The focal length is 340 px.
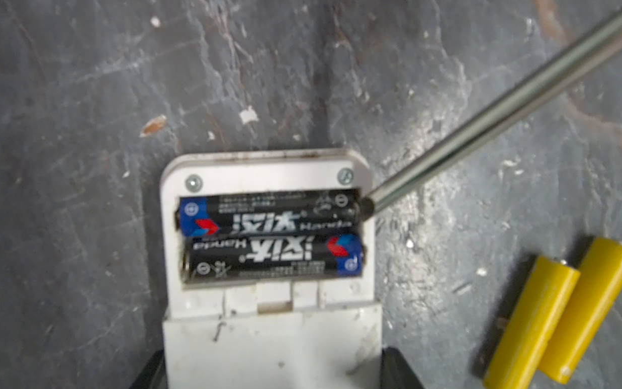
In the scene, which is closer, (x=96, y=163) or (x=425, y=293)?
(x=96, y=163)

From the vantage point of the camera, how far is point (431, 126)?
0.100m

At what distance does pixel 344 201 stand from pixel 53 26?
0.083 m

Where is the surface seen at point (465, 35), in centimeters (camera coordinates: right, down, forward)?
(4.2, -4.2, 9.8)

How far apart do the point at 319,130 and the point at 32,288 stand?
0.291 feet

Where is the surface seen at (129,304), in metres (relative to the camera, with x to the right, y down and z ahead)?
(-0.052, 0.029, 0.092)

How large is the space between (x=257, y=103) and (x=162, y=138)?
0.027m

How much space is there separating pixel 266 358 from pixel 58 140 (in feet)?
0.245

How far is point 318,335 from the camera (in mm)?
86

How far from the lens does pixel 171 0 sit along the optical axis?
0.264 feet

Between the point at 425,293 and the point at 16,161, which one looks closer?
the point at 16,161

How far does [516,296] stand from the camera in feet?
0.382

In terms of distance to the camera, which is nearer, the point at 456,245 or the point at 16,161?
the point at 16,161

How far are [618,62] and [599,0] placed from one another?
18 mm

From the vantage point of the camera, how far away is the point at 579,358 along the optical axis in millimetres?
112

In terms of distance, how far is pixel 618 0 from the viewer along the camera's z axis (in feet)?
0.344

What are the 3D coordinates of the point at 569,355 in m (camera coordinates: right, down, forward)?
(0.076, 0.044, 0.111)

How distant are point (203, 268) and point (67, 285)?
4.2cm

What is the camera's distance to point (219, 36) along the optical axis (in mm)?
84

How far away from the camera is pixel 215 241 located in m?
0.080

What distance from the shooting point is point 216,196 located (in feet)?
0.257
